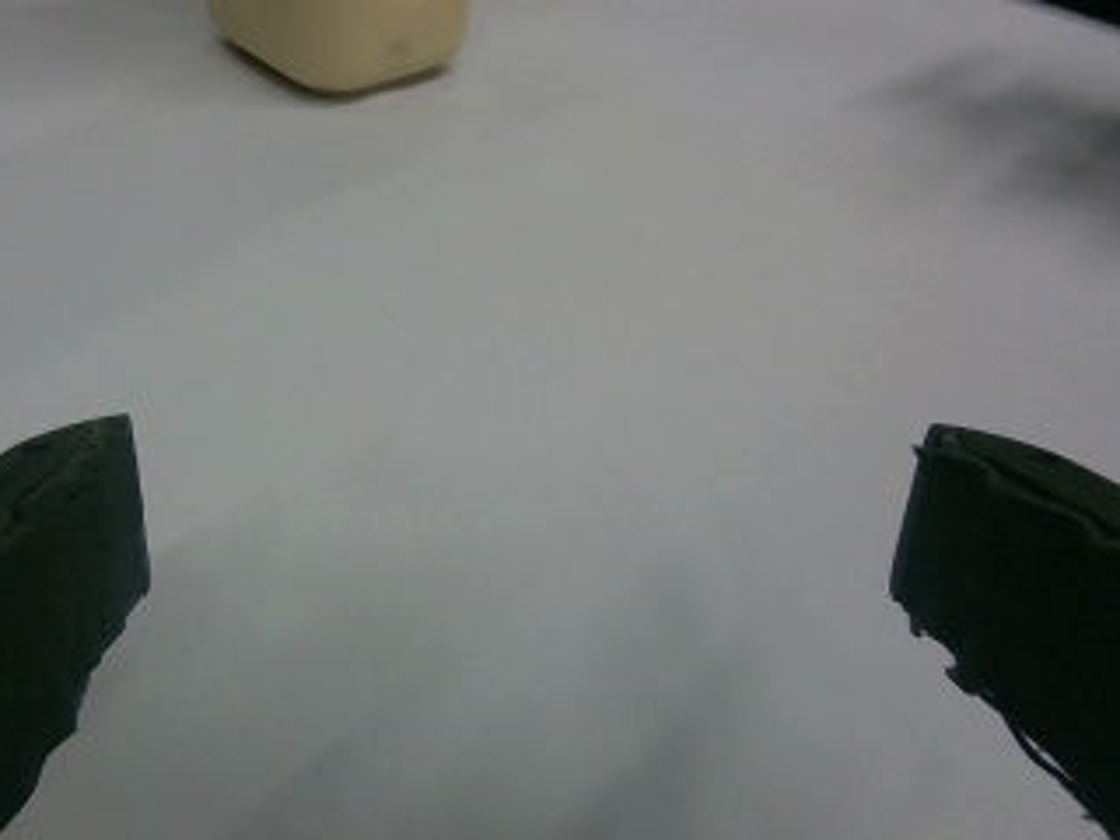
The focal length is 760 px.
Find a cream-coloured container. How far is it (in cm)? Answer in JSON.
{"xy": [348, 43], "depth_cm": 26.3}
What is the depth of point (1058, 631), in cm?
6.8
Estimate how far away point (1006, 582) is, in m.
0.073
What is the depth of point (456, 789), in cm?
12.3
